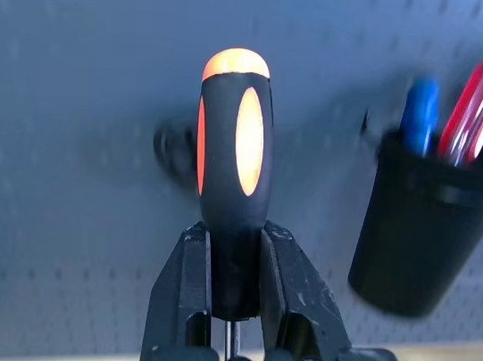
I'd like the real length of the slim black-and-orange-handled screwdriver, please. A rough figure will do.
About 4 inches.
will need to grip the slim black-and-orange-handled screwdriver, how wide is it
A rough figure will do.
About 1 inch.
